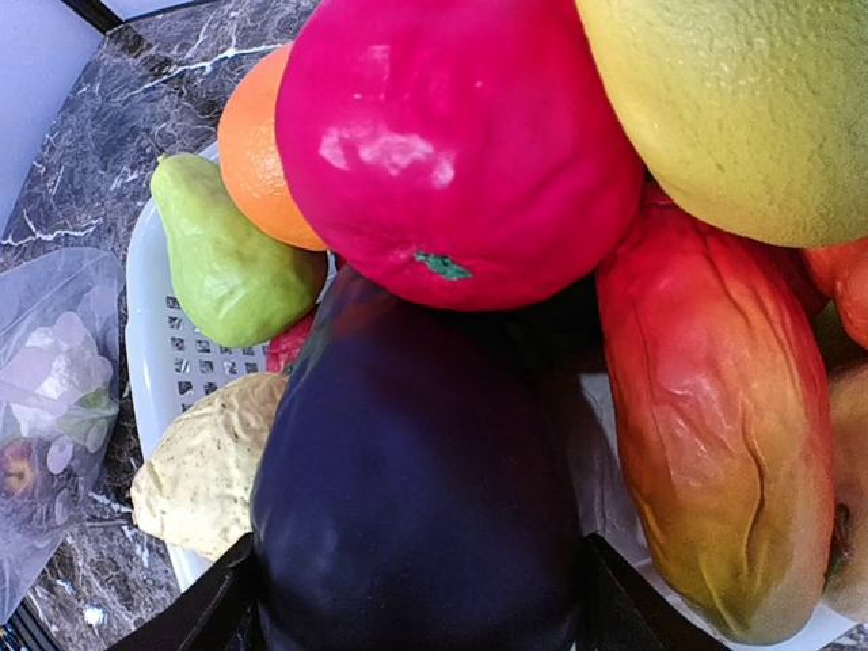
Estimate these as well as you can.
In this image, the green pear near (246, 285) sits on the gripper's left.
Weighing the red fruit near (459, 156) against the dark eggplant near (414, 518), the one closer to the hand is the dark eggplant.
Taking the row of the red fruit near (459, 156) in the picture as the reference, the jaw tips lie below it.
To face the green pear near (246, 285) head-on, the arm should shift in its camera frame up.
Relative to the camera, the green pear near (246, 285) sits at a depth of 16.2 centimetres.
